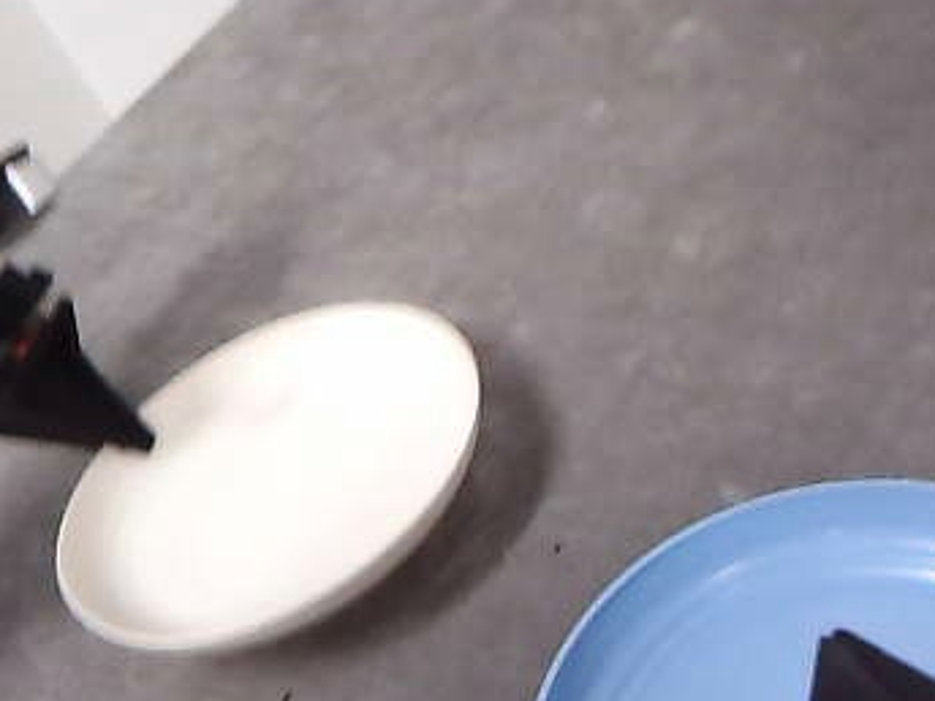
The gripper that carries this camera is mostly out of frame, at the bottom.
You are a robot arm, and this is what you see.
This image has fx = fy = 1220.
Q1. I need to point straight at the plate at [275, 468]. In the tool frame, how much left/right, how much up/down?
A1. 1.6 inches left; 6.6 inches down

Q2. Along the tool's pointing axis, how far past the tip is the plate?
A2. about 15.8 inches

